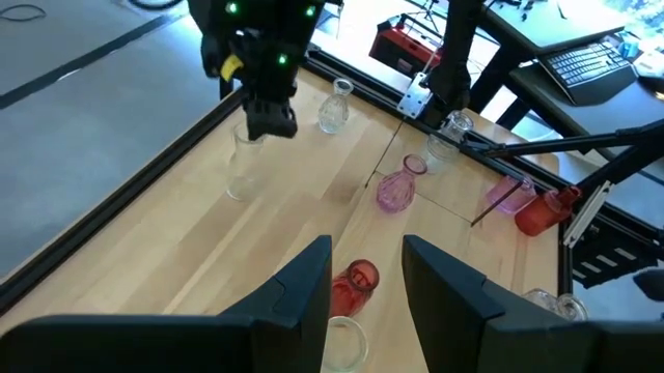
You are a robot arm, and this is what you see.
the ribbed pink vase near <395, 196> offset left or right - 8.5 cm right
